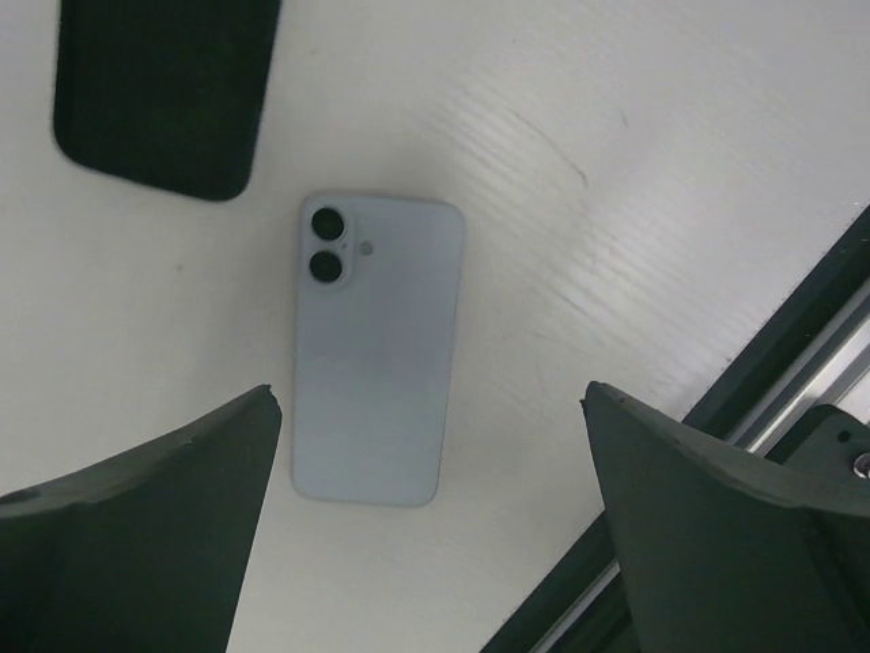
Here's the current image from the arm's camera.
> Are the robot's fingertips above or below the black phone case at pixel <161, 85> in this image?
The robot's fingertips appear below the black phone case at pixel <161, 85> in the image.
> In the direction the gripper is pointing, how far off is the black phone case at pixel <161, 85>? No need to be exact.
12 cm in the pointing direction.
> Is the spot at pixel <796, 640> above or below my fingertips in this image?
The spot at pixel <796, 640> appears below the fingertips in the image.
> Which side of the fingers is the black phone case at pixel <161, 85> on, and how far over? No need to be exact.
Just about 11 cm to the left.
